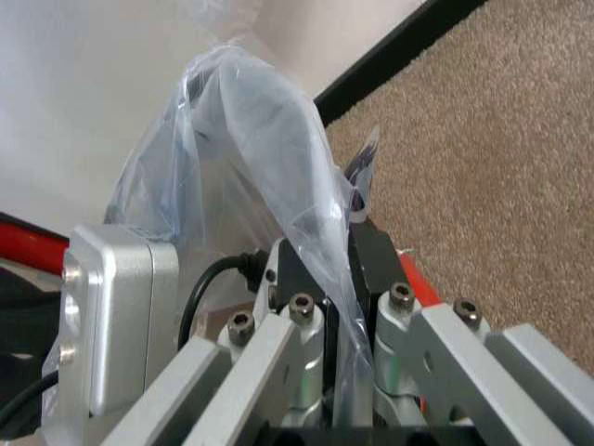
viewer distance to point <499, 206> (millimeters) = 321
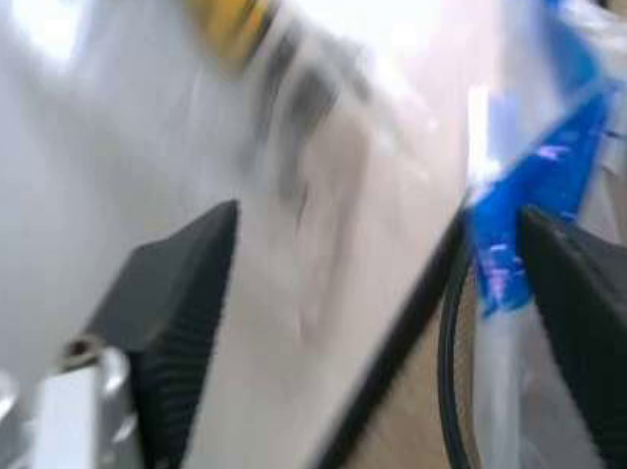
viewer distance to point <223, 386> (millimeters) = 504
